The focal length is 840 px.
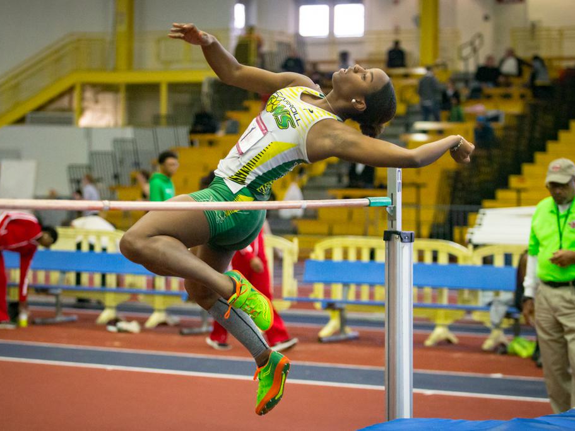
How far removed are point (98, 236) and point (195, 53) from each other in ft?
46.3

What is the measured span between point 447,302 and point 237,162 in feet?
19.0

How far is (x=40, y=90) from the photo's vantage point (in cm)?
2369

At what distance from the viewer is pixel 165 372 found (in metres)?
6.91

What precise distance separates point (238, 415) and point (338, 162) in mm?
15093

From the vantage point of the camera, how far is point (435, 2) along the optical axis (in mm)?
22517

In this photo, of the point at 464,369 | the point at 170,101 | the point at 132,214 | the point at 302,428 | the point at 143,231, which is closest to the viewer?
the point at 143,231

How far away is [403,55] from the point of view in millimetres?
21661

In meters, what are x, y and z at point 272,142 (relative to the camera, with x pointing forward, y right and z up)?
(3.72, -0.07, 0.33)

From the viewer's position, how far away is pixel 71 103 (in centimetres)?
2398

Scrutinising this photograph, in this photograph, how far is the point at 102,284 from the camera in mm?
10061

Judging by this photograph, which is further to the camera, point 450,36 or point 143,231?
point 450,36

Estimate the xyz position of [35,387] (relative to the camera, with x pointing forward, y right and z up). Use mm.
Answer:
(6232, -1879, -1286)

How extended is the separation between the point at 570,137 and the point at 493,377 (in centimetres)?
1127

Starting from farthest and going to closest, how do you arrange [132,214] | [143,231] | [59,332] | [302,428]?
[132,214] → [59,332] → [302,428] → [143,231]

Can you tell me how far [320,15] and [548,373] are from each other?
22.3m

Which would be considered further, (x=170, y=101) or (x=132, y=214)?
(x=170, y=101)

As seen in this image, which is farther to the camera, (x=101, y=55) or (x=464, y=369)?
(x=101, y=55)

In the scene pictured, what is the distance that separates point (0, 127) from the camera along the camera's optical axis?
23.1 meters

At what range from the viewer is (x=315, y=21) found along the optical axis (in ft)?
87.6

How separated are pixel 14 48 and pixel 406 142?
12.6m

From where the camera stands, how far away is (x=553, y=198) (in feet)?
18.1

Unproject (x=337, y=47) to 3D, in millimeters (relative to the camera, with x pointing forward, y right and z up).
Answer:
(25989, 1544, 5201)
